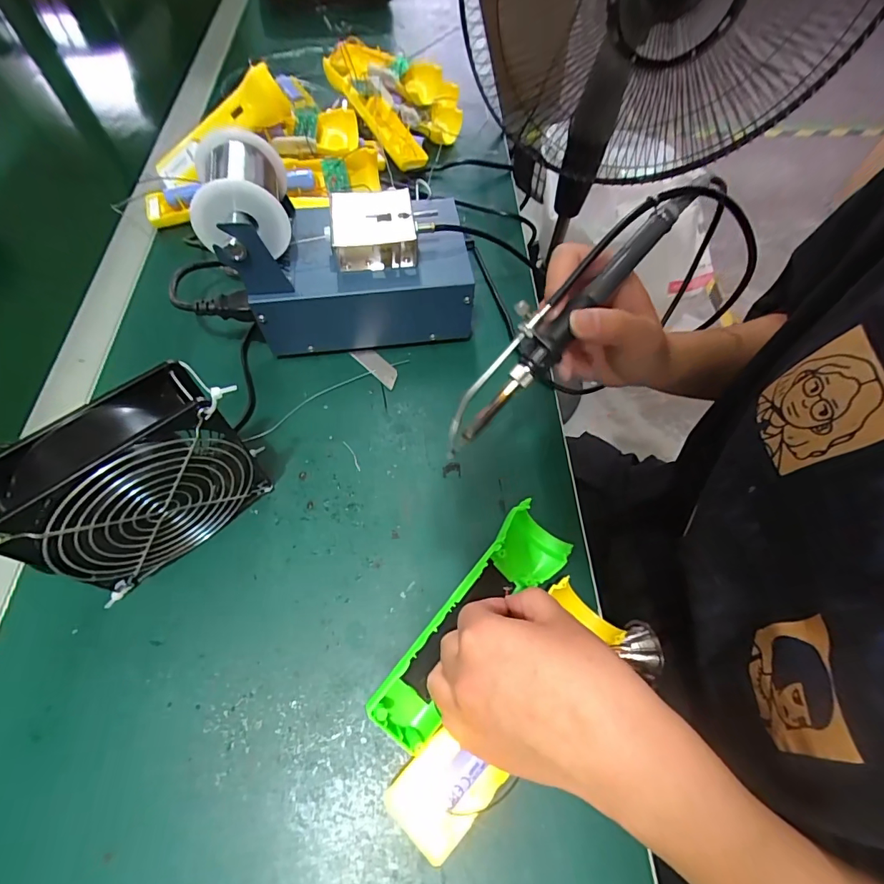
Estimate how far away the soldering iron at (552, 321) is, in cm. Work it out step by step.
Edges: (690, 196), (450, 450)
Physical size across the line of sight ≈ 20.1 cm
Size in pixels = √((690 − 450)² + (450 − 196)²) = 349 px
Focal length ≈ 450 px
Depth = focal length × physical size ÷ size in pixels = 450 × 20.1 ÷ 349 = 25.9 cm
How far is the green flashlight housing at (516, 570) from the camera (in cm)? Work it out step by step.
Edges: (545, 529), (386, 733)
Physical size across the line of sight ≈ 16.6 cm
Size in pixels = √((545 − 386)² + (733 − 529)²) = 259 px
Depth = focal length × physical size ÷ size in pixels = 450 × 16.6 ÷ 259 = 28.8 cm
